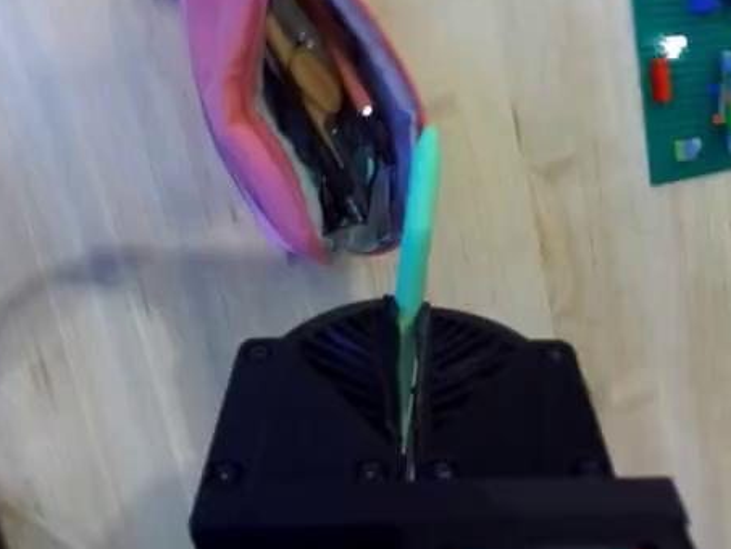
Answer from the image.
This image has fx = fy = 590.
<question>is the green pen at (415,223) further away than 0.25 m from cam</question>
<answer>No.</answer>
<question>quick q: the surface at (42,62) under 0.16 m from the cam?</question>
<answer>No.</answer>
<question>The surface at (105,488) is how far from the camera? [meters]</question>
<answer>Around 0.373 m.</answer>
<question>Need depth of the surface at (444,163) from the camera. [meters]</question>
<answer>Around 0.413 m.</answer>
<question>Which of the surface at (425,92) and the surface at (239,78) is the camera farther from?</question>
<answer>The surface at (425,92).</answer>
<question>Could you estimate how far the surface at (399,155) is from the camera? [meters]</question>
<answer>Around 0.331 m.</answer>
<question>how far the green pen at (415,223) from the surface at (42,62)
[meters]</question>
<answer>Around 0.266 m.</answer>
